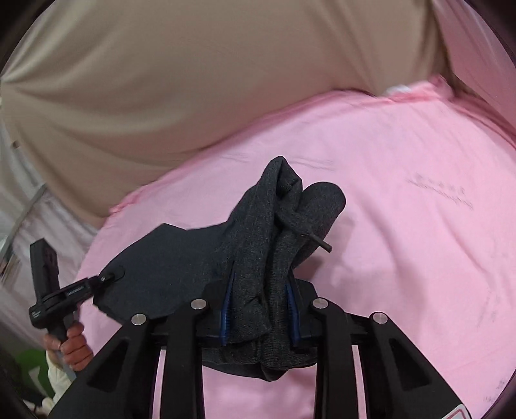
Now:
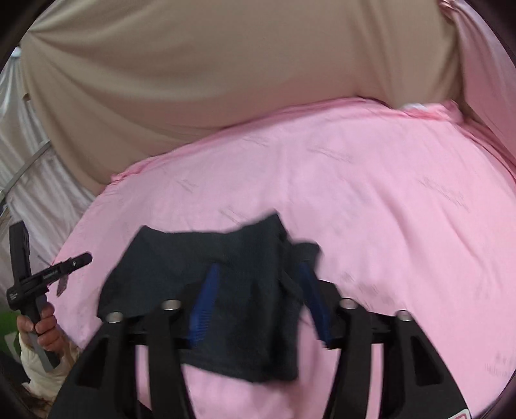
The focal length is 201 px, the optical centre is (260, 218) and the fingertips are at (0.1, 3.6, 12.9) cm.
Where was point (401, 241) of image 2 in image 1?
[389, 264]
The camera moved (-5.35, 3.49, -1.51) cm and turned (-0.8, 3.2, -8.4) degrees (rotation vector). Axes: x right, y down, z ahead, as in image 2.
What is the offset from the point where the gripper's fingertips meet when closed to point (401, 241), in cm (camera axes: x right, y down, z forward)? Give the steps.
Match in image 1: (389, 264)
Lens distortion: too large to triangulate
Estimated depth ≈ 19.2 cm
Right of the camera ≈ 16.8 cm
Down from the camera ≈ 2.8 cm
From the fingertips = (right, down, depth) - fingertips = (16.8, 2.8, 19.2) - (0.1, 3.6, 12.9) = (16.7, -0.8, 6.3) cm
Between the fingers? no
